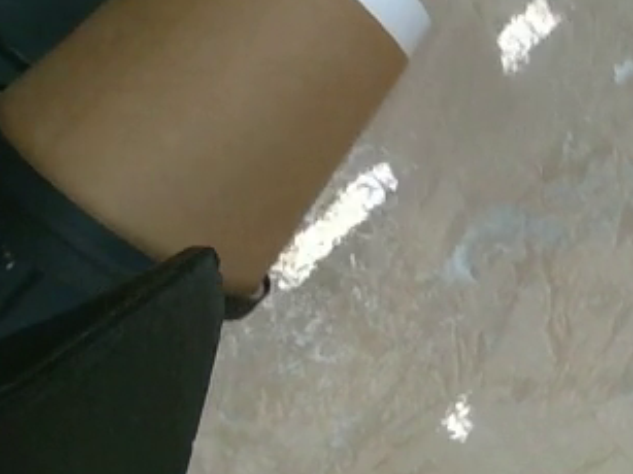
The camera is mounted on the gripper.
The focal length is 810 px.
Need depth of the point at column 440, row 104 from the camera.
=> 25.9 cm
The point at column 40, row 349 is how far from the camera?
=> 10.2 cm
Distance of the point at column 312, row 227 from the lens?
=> 27.6 cm
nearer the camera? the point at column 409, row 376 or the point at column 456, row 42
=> the point at column 456, row 42
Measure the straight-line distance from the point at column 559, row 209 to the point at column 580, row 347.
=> 5.4 cm
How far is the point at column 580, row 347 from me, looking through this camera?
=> 28.6 cm
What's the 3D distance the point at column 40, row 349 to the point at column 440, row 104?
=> 18.1 cm
